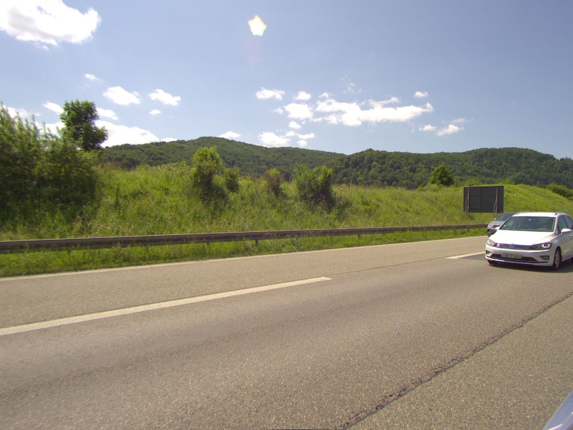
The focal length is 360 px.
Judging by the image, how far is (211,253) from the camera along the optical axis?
11822 mm

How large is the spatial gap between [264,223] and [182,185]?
4.44 meters

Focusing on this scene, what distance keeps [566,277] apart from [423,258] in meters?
3.87

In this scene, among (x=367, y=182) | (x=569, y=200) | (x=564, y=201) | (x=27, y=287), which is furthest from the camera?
(x=569, y=200)

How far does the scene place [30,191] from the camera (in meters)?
13.6

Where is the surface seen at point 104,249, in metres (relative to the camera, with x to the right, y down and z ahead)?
(-5.13, 0.95, 10.26)

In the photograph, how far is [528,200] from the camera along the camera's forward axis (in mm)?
48021

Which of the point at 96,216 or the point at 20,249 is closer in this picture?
the point at 20,249

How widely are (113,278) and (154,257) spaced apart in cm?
266

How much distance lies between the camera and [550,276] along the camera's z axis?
8186 millimetres

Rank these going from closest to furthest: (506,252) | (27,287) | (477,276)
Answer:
(27,287) → (477,276) → (506,252)

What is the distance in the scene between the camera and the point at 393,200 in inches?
1110

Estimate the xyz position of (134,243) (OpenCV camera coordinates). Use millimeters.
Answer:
(-4436, 801, 10577)

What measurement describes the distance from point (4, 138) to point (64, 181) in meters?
2.39

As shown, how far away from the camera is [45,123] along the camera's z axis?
44.8ft

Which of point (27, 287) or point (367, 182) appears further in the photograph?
point (367, 182)

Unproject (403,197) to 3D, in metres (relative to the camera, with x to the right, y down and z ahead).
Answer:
(10.03, -1.45, 29.94)

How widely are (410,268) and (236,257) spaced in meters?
5.59

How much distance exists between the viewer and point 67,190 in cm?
1404

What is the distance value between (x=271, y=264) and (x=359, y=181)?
816 inches

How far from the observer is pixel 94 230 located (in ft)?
42.4

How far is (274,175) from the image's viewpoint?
69.3ft
